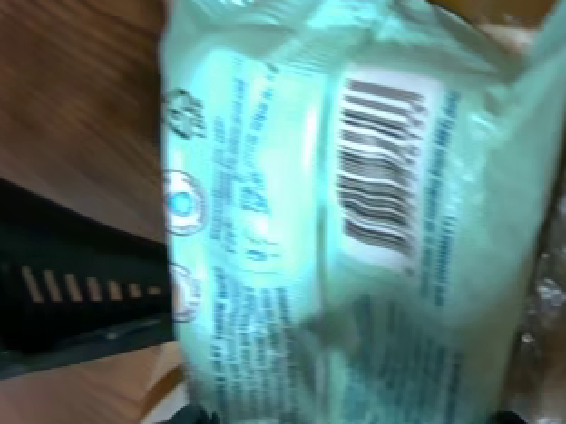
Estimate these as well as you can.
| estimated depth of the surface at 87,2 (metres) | 0.208 |
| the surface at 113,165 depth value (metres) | 0.226 |
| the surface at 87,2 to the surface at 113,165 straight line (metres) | 0.056 |
